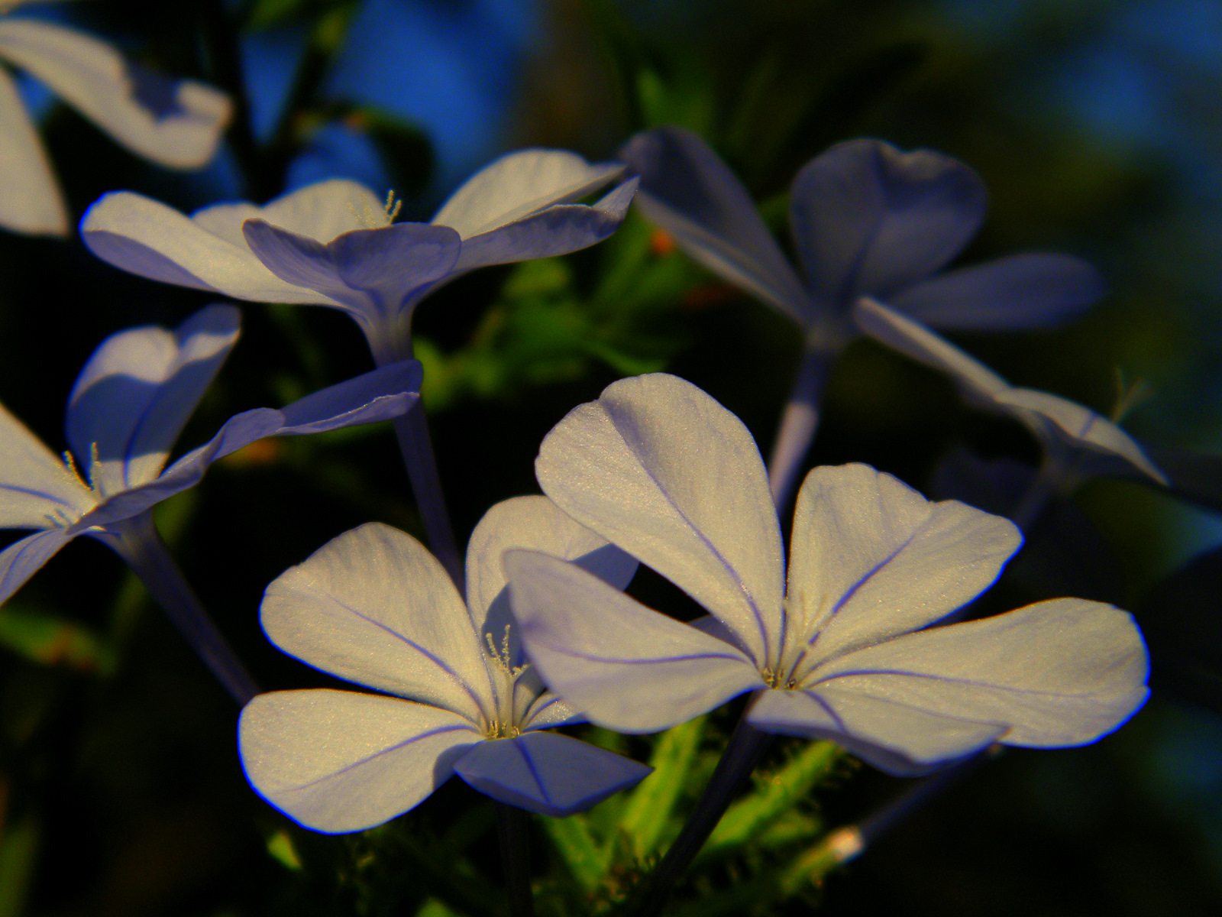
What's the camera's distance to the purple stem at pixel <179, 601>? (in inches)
2.7 inches
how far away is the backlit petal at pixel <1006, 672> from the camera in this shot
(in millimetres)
58 millimetres
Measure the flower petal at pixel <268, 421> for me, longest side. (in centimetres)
1.6 centimetres
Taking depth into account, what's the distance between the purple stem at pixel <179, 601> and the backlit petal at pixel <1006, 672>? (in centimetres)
3.8 centimetres
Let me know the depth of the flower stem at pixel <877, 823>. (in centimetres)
7.6 centimetres
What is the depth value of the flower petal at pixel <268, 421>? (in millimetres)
58 millimetres
